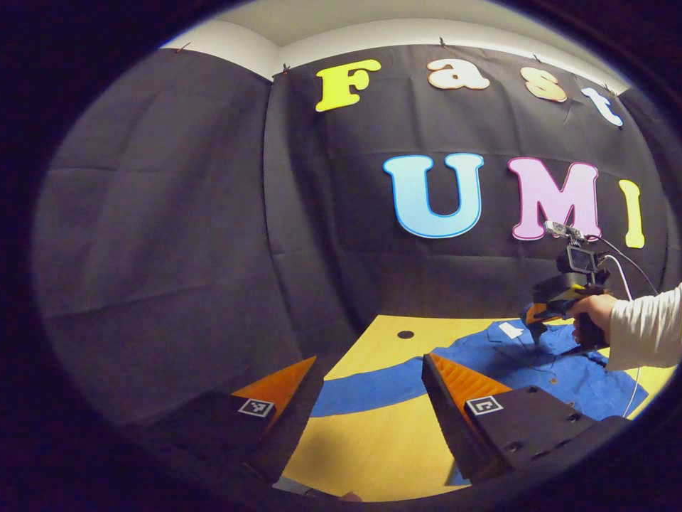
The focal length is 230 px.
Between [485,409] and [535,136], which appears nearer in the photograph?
[485,409]

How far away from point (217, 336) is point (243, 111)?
949 millimetres

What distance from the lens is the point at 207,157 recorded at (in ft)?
1.994

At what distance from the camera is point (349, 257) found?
84.3 cm

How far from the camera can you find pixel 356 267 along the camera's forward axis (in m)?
0.839

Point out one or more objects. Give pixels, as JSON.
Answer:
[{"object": "tabletop", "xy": [370, 441]}, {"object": "white sleeve cuff", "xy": [655, 327]}]

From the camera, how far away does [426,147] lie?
0.627 metres

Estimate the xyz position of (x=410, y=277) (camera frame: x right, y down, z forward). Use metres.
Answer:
(0.239, 0.085, 0.757)

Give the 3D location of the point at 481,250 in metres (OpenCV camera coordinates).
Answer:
(0.446, -0.023, 0.627)

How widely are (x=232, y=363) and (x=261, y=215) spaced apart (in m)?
0.596

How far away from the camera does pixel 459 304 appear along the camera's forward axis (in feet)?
2.287

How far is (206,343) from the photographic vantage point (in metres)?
0.568

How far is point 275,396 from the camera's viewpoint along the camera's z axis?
3.48 inches

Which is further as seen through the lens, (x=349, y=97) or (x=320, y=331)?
(x=320, y=331)

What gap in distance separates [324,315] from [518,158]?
3.225ft

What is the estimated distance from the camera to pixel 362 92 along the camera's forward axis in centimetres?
66.1

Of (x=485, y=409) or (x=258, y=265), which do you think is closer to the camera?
(x=485, y=409)

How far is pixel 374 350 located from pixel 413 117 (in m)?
0.848
